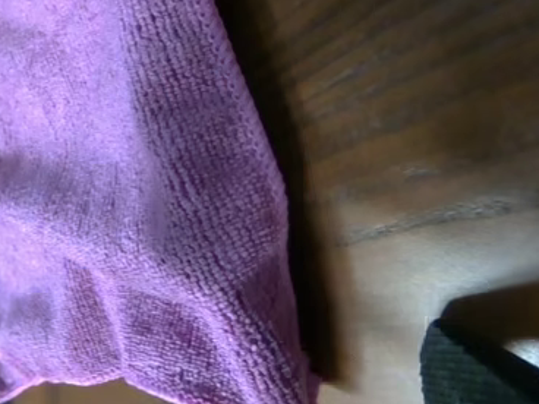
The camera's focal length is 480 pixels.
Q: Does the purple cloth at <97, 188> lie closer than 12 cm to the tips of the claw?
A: yes
